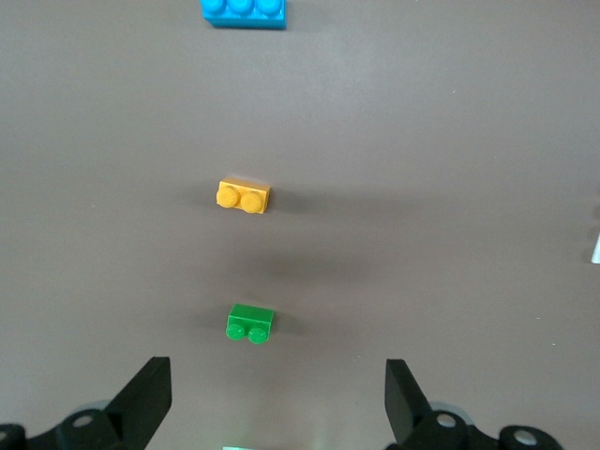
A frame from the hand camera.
what's the forward distance to the blue three-stud brick seen at [219, 16] from the fingertips along the tool axis
Answer in mm. Number only.
=> 278
Is the yellow block seen at [247, 196] within a radius of 200 mm around the gripper fingertips?
=> No.
The green two-stud brick seen at [248, 321] - right of the hand or not?
=> No.
Is the blue three-stud brick seen at [219, 16] right of the gripper or left of it?
=> left
